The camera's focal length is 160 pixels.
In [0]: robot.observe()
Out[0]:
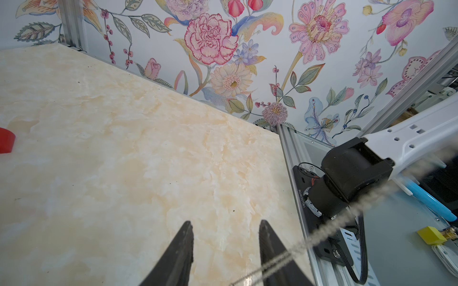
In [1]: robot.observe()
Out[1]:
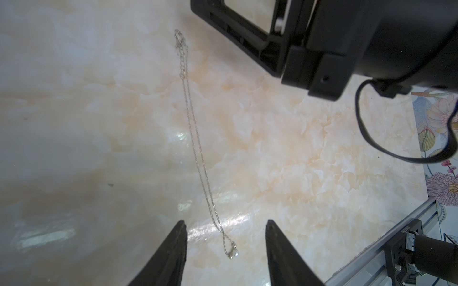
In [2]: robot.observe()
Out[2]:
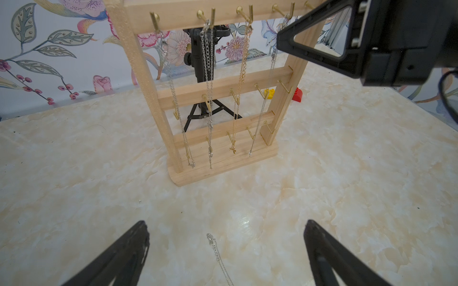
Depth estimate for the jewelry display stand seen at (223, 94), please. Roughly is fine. 229 mm
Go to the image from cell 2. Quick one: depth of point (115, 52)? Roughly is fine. 436 mm
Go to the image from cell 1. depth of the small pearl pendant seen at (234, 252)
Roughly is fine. 147 mm
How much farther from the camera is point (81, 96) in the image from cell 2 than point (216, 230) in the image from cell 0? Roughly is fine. 234 mm
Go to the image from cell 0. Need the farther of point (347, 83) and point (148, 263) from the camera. point (347, 83)
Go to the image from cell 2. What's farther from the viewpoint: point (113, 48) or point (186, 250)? point (113, 48)
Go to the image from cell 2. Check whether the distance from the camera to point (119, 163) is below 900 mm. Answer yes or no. yes
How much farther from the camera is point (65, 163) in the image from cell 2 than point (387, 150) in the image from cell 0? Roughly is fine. 94 mm
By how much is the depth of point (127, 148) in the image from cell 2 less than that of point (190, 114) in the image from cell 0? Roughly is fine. 69 mm
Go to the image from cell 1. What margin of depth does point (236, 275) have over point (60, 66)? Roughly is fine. 44 mm
